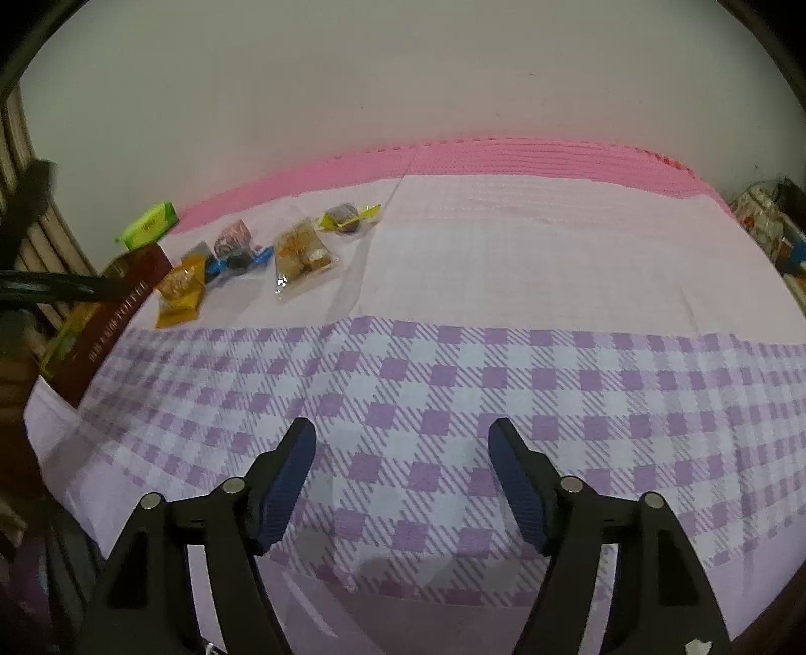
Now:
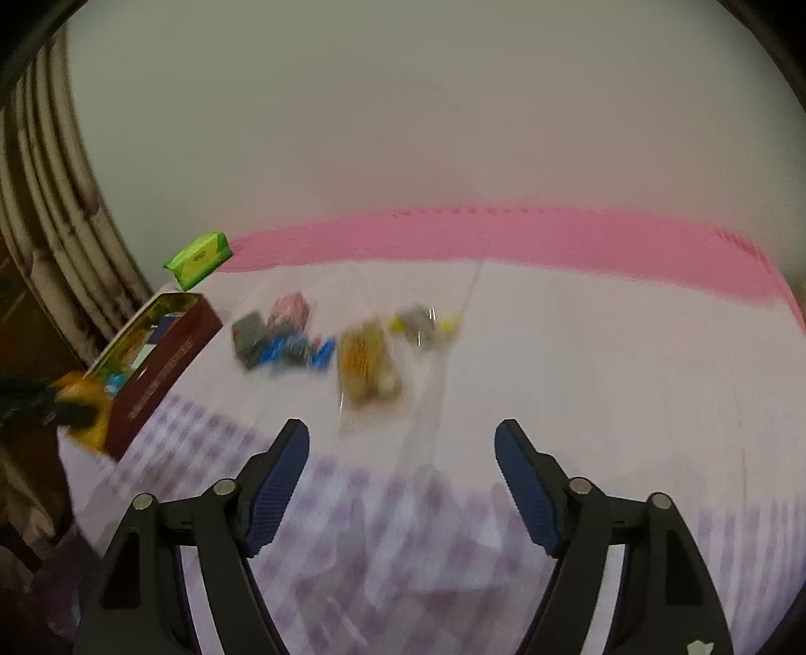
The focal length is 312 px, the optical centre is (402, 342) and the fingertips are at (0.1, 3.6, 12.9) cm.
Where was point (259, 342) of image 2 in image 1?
[207, 260]
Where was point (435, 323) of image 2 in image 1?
[358, 211]
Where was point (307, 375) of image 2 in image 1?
[251, 274]
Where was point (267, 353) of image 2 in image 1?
[214, 265]
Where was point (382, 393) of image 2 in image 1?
[313, 264]
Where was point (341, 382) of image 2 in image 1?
[279, 270]
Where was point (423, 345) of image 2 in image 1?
[349, 231]
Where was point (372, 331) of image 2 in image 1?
[303, 226]
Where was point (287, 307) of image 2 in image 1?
[231, 231]
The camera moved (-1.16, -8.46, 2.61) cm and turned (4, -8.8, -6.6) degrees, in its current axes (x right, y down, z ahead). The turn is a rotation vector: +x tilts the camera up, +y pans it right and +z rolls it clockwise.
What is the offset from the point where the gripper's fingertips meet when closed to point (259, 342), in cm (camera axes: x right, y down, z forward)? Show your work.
Same point in image 1: (207, 260)
Lens distortion: too large to triangulate
Estimated depth: about 26.7 cm
Right of the camera: about -13.2 cm
Down from the camera: about 0.0 cm
Offset = (right, down, depth) - fingertips = (-13.2, 0.0, 26.7) - (0.1, 3.6, 12.9) = (-13.3, -3.6, 13.8) cm
Between the fingers? no
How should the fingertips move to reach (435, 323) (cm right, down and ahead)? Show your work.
Same point in image 1: (358, 211)
Lens distortion: too large to triangulate
Estimated depth: about 24.9 cm
Right of the camera = (x - centre x) * depth / focal length = (435 - 402) * 24.9 / 312 = 2.6 cm
Down from the camera = (y - centre y) * depth / focal length = (323 - 342) * 24.9 / 312 = -1.5 cm
Offset = (right, down, depth) - fingertips = (2.6, -1.5, 24.9) - (0.1, 3.6, 12.9) = (2.5, -5.1, 12.0) cm
Between the fingers? no
